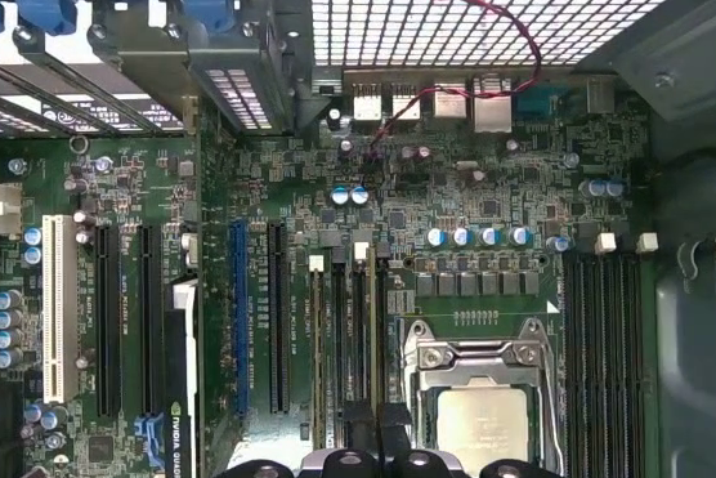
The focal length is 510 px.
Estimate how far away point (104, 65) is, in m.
0.153
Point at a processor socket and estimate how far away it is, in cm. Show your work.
Position in the image: (484, 407)
Endpoints: (406, 400), (558, 393)
Size in the image = sqrt((558 - 406)**2 + (400 - 393)**2) = 152 px
True size ~ 7.5 cm
Distance = focal length * true size / size in the image = 510 * 7.5 / 152 = 25.2 cm
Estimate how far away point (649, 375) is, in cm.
25.0
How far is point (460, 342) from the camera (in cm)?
24.5
